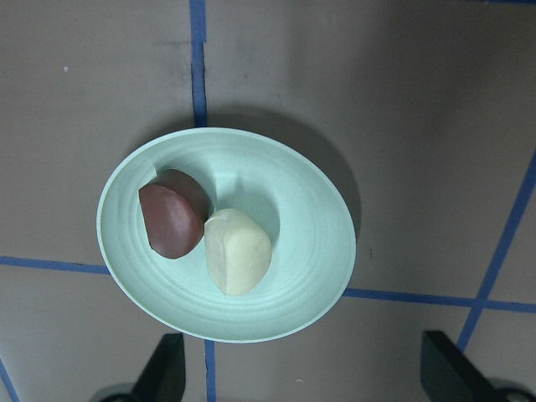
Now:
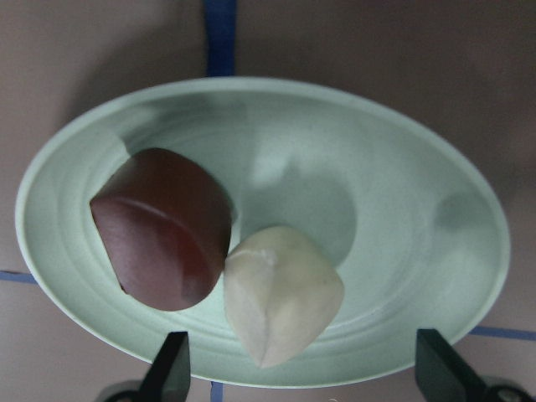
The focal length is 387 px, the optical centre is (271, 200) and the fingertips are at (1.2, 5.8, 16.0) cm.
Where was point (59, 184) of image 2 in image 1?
[120, 192]
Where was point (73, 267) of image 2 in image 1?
[120, 247]
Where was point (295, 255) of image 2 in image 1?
[238, 217]
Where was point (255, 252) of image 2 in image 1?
[219, 217]
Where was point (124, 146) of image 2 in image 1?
[155, 169]
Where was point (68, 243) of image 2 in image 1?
[120, 231]
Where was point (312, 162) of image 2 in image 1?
[249, 174]
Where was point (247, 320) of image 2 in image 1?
[216, 258]
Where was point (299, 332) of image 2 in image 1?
[242, 260]
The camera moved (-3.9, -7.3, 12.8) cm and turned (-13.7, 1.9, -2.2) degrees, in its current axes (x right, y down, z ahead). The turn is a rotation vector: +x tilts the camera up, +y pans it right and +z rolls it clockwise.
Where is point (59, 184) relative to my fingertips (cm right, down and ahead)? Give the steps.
Match in image 1: (120, 192)
Lens distortion: small
Without the rotation = (120, 192) rotated by (13.7, -1.9, 2.2) degrees = (101, 90)
Shift in y = 90 - 184 = -94 px
Pixels from centre = 90 - 200 = -110 px
Depth = (focal length * move down - pixels from centre * move ahead) / shift = (387 * (-7.3) - (-110) * 12.8) / (-94) = (-2825.1 - (-1408)) / (-94) = -1417.1 / (-94) = 15.1 cm
Right of the camera = (x - centre x) * depth / focal length = (59 - 271) * 15.1 / 387 = -8.3 cm
Down from the camera = (y - centre y) * depth / focal length = (184 - 200) * 15.1 / 387 = -0.6 cm
From the fingertips = (right, down, depth) - fingertips = (-8.3, -0.6, 15.1) - (1.2, 5.8, 16.0) = (-9.5, -6.4, -0.9) cm
Between the fingers? no
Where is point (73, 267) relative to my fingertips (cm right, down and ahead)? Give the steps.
Match in image 1: (120, 247)
Lens distortion: small
Without the rotation = (120, 247) rotated by (13.7, -1.9, 2.2) degrees = (105, 148)
Shift in y = 148 - 267 = -119 px
Pixels from centre = 148 - 200 = -52 px
Depth = (focal length * move down - pixels from centre * move ahead) / shift = (387 * (-7.3) - (-52) * 12.8) / (-119) = (-2825.1 - (-665.6)) / (-119) = -2159.5 / (-119) = 18.1 cm
Right of the camera = (x - centre x) * depth / focal length = (73 - 271) * 18.1 / 387 = -9.3 cm
Down from the camera = (y - centre y) * depth / focal length = (267 - 200) * 18.1 / 387 = 3.1 cm
From the fingertips = (right, down, depth) - fingertips = (-9.3, 3.1, 18.1) - (1.2, 5.8, 16.0) = (-10.5, -2.7, 2.1) cm
Between the fingers? no
